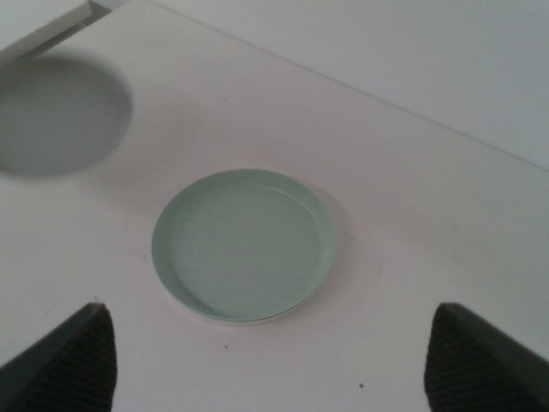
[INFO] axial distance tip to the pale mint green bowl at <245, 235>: 40.2 cm
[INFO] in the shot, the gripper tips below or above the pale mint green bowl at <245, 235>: below
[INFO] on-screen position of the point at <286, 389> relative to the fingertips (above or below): below
